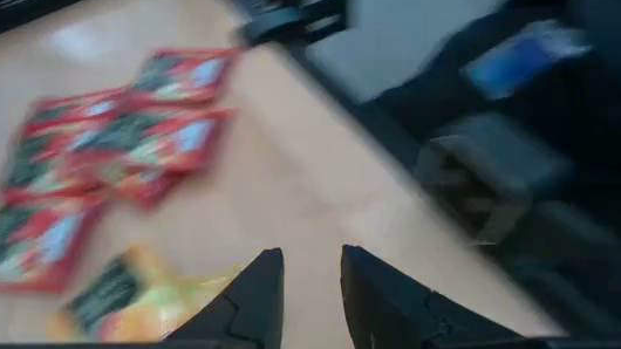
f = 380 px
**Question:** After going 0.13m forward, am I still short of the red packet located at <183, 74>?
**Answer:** Yep.

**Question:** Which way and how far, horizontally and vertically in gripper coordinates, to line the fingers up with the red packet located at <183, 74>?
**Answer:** Go 8.2cm left and 4.0cm up.

